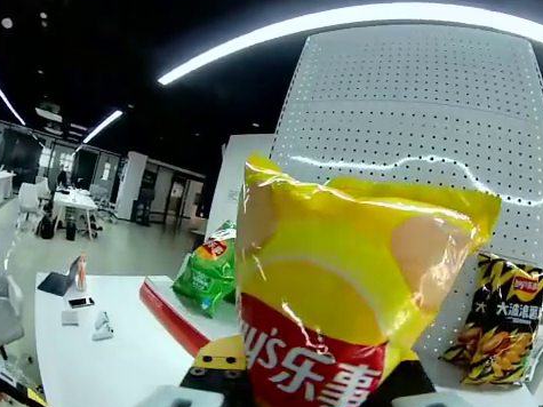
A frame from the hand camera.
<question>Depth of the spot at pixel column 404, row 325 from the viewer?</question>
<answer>5.4 cm</answer>
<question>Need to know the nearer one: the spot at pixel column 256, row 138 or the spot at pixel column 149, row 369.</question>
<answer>the spot at pixel column 149, row 369</answer>
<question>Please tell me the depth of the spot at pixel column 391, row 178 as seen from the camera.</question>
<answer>44.5 cm</answer>
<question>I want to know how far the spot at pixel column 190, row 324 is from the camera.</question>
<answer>30.0 cm</answer>
